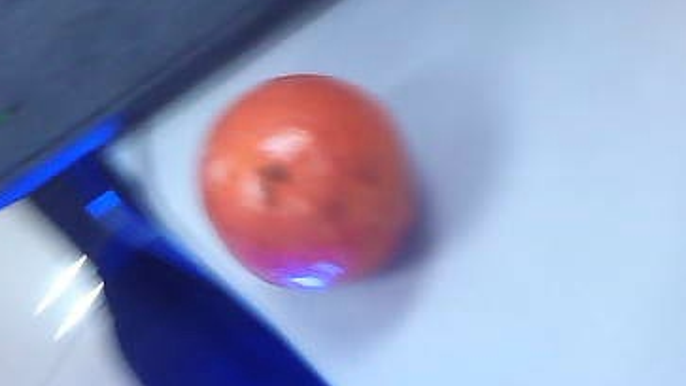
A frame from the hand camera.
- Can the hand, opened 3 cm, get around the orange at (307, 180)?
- No
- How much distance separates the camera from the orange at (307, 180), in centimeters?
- I'd say 28.2 cm.
